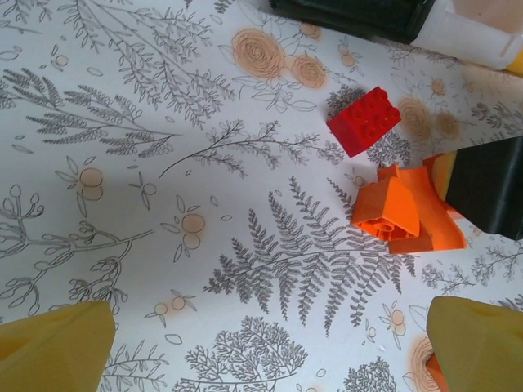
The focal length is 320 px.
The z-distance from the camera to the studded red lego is 22.3 cm.
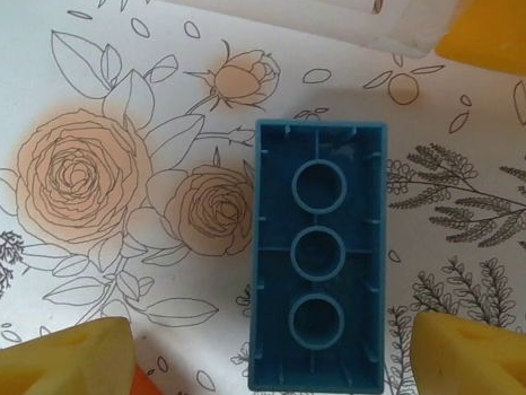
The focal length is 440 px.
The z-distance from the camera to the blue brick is 10.9 cm.
